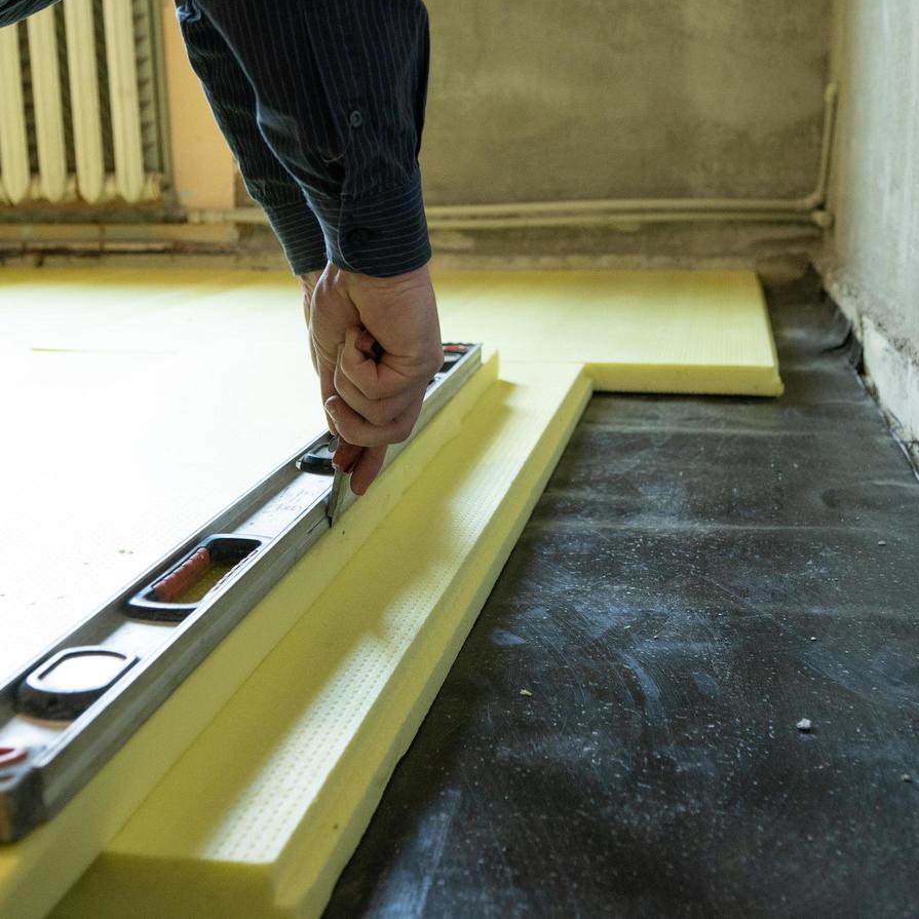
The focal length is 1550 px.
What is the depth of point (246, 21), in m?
1.028
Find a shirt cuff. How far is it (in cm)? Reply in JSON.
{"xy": [376, 231], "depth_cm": 110.1}
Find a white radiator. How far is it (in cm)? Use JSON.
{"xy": [20, 101], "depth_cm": 350.0}
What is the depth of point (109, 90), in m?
3.464
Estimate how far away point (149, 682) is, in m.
1.026
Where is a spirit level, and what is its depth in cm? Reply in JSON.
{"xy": [124, 656], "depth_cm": 106.1}
